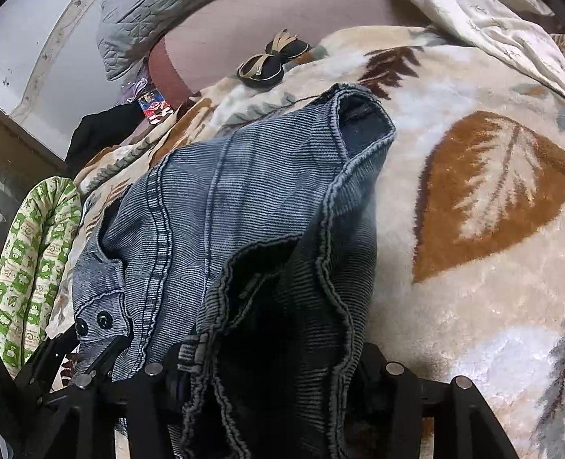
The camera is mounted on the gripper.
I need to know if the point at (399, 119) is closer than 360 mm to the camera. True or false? True
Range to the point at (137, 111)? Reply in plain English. Close to 482 mm.
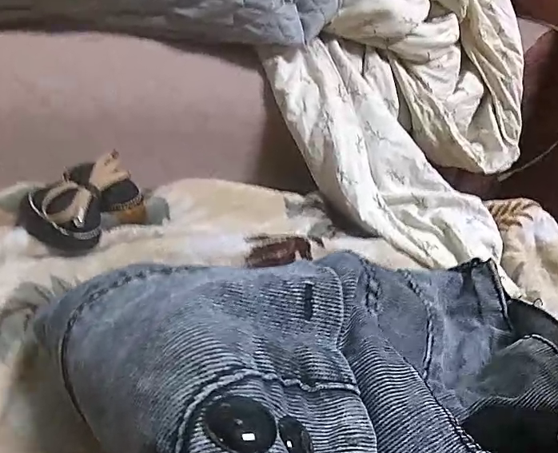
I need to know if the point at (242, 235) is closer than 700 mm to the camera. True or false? True
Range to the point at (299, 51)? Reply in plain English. Close to 558 mm.
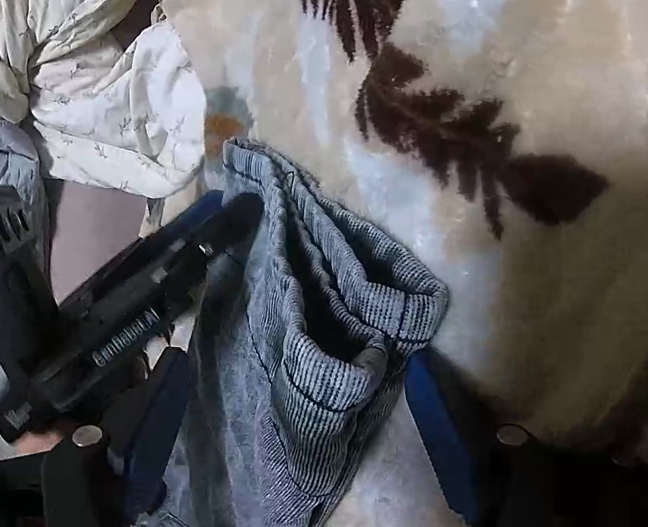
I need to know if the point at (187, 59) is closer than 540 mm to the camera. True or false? True
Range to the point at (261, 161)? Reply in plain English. Close to 198 mm.
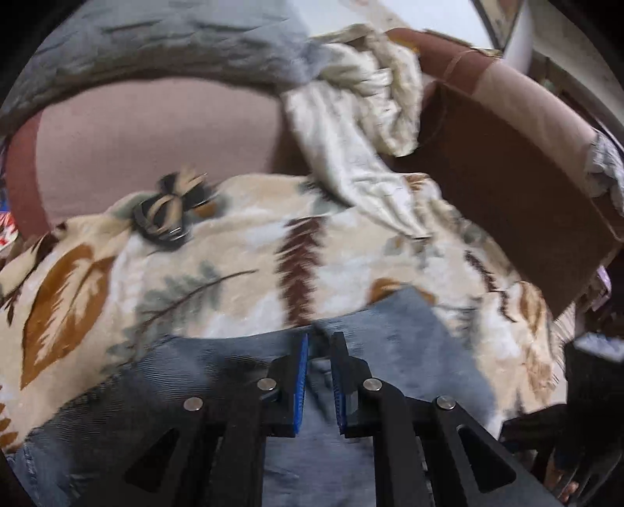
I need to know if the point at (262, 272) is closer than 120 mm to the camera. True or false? False
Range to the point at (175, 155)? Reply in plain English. Close to 273 mm.
